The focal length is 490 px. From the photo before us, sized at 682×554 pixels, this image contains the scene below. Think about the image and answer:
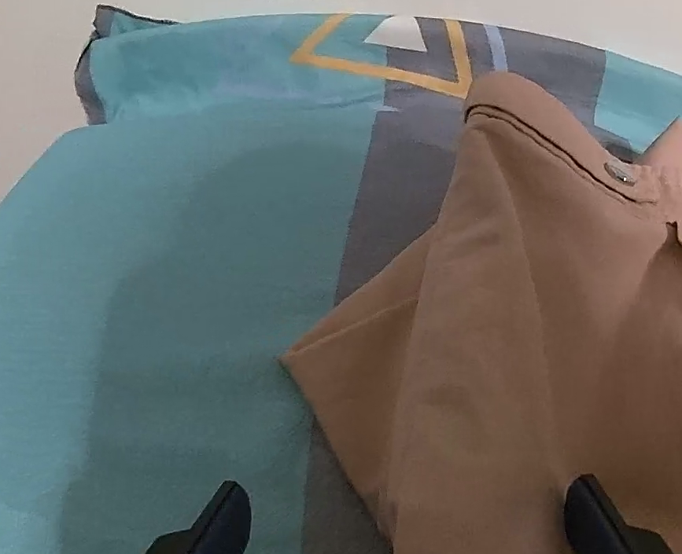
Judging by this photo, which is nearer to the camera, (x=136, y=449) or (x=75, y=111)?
(x=136, y=449)

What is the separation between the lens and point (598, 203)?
0.152 metres

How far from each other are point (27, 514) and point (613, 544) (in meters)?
0.170

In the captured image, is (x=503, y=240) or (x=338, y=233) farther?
(x=338, y=233)

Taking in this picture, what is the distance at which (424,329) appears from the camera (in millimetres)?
119

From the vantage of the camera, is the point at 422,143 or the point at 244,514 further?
the point at 422,143

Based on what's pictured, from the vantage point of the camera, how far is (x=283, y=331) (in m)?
0.175

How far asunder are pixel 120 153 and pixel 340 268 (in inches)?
7.50

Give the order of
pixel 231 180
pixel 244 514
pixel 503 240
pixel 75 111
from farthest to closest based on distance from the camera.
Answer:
1. pixel 75 111
2. pixel 231 180
3. pixel 503 240
4. pixel 244 514

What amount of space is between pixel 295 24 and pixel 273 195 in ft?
0.585

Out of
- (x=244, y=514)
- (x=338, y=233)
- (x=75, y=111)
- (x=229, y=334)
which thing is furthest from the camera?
(x=75, y=111)

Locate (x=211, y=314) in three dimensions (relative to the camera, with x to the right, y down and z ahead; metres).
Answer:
(-0.050, 0.013, 0.183)

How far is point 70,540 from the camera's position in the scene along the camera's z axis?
0.389 ft

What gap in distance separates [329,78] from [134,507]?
31.4 centimetres

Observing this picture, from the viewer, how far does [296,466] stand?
13.8 cm

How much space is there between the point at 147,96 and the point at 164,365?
11.27 inches

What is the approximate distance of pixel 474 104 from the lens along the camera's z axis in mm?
162

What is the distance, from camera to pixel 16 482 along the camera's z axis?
0.131 meters

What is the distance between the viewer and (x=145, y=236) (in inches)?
8.75

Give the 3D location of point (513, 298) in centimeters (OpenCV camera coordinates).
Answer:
(4.4, 0.5, 11.9)

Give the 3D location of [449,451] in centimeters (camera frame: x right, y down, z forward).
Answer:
(2.3, 3.7, 9.6)

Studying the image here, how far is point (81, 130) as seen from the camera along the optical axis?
0.318 m

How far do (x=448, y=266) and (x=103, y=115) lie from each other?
0.371 m
